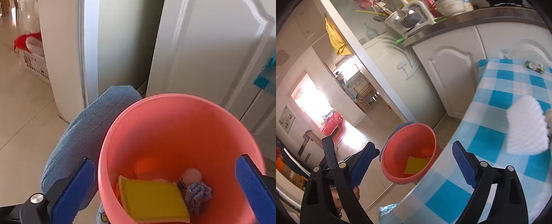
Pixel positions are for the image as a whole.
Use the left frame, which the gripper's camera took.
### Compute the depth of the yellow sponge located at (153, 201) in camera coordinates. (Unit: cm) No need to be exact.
31 centimetres

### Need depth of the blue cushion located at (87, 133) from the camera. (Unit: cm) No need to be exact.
26 centimetres

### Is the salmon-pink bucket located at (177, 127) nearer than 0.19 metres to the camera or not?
no

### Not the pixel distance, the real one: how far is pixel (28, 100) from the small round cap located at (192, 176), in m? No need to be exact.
0.94 metres

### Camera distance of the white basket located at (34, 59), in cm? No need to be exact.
94 centimetres

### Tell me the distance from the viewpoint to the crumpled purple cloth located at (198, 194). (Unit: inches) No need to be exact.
12 inches

